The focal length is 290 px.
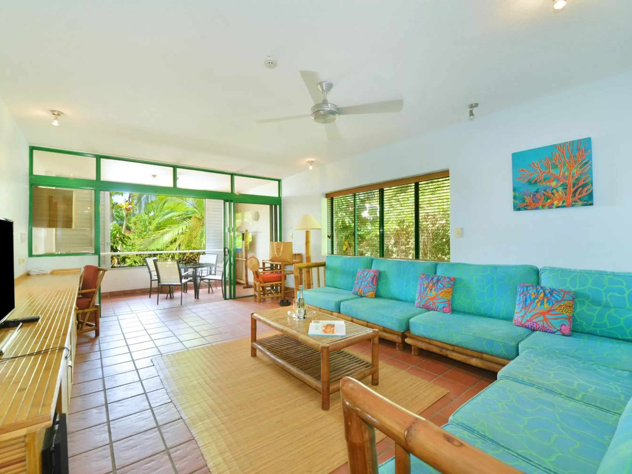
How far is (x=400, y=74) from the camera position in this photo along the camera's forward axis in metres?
2.48

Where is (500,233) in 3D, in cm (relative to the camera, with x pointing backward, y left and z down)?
(-331, -203, -4)

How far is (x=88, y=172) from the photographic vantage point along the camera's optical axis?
15.4 ft

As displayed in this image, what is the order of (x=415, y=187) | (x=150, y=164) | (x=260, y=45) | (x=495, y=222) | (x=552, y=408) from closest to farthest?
(x=552, y=408), (x=260, y=45), (x=495, y=222), (x=415, y=187), (x=150, y=164)

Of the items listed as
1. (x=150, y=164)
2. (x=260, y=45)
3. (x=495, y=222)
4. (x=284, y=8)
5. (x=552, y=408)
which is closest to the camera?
(x=552, y=408)

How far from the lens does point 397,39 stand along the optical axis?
205 centimetres

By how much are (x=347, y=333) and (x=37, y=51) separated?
318 cm

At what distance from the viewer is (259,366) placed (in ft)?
9.08

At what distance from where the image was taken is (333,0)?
5.55 feet

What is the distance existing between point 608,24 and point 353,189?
3402mm

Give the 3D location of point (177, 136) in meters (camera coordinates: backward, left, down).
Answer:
(-3.85, 1.87, -1.35)

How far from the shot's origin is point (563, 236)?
2913mm

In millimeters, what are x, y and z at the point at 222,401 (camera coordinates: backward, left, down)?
(-2176, 706, 1239)

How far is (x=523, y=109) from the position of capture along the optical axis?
3123 mm

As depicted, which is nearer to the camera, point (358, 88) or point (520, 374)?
point (520, 374)

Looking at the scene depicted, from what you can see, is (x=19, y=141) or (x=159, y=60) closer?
(x=159, y=60)

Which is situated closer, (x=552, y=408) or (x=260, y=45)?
(x=552, y=408)

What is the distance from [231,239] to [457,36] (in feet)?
16.3

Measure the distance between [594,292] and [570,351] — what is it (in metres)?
0.67

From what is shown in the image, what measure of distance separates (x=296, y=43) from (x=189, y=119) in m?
1.82

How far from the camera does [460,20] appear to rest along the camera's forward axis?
189 cm

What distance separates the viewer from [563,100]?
288cm

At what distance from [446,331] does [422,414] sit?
83 cm
